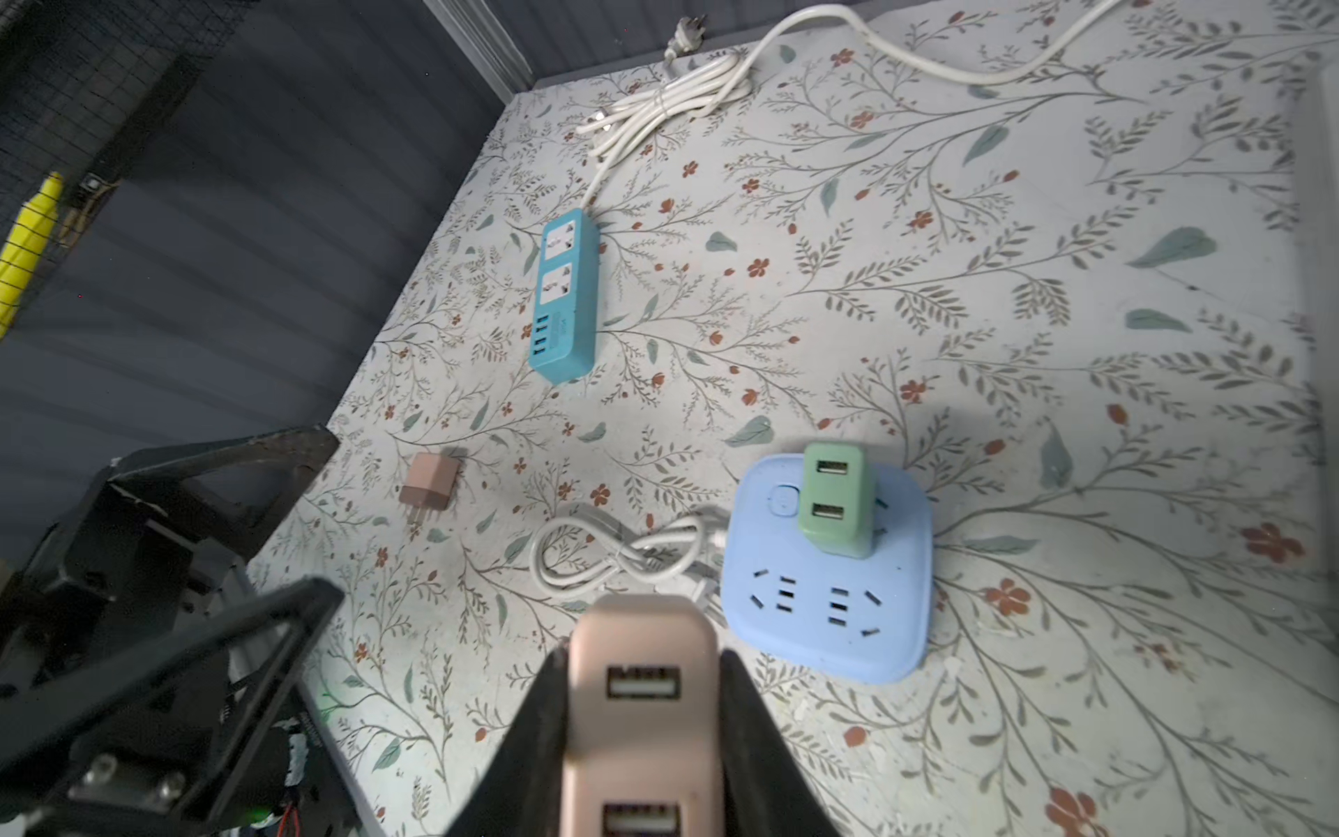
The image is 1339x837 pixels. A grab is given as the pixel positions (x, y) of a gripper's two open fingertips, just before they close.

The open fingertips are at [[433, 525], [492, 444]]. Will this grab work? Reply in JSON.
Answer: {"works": false, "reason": "slips"}

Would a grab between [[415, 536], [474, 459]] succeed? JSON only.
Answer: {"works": false, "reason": "slips"}

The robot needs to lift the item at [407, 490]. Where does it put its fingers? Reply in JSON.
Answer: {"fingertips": [[410, 523], [466, 444]]}

